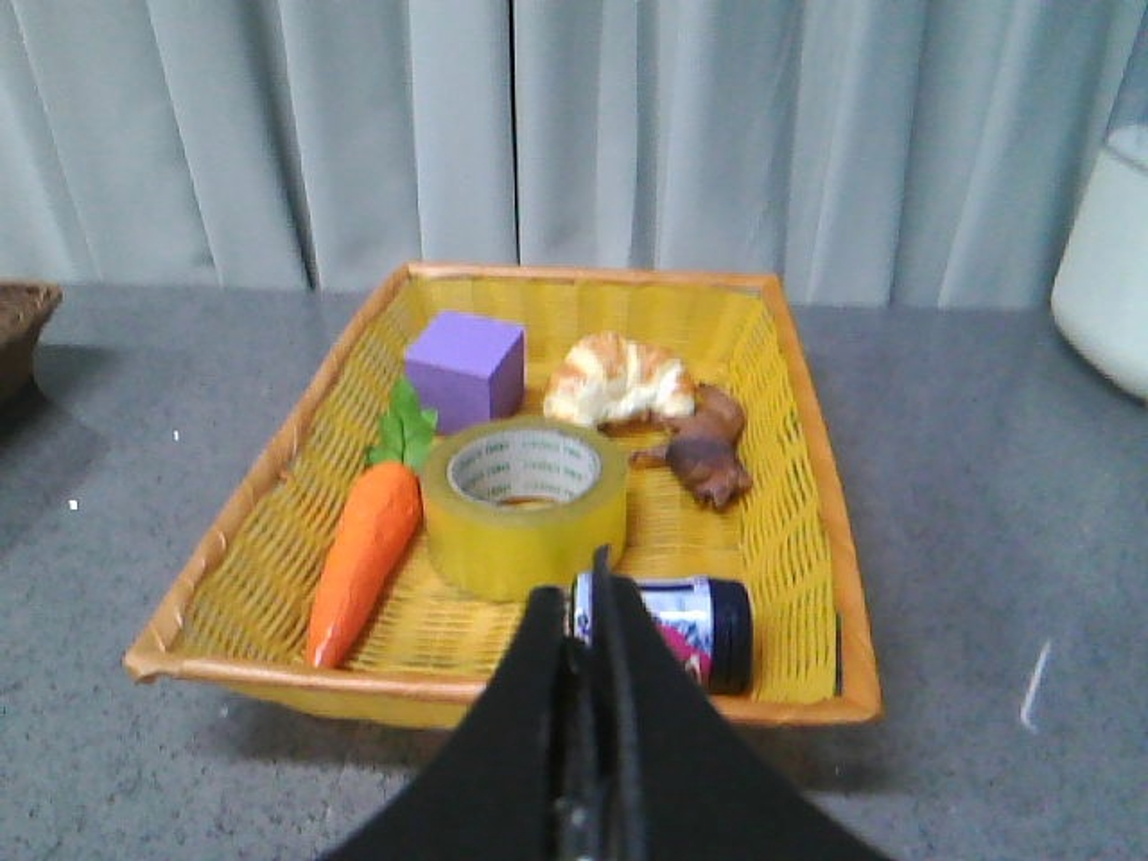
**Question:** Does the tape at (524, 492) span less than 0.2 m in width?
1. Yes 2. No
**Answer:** 1.

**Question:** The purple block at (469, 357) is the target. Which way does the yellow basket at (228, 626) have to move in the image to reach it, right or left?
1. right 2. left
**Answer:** 1.

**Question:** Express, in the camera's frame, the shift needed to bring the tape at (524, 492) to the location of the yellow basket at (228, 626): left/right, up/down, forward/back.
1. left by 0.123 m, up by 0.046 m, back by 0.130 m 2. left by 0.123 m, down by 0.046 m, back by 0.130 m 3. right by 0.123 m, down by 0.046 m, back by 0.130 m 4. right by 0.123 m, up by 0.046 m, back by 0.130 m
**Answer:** 2.

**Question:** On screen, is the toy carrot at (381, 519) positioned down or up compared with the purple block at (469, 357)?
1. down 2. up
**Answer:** 1.

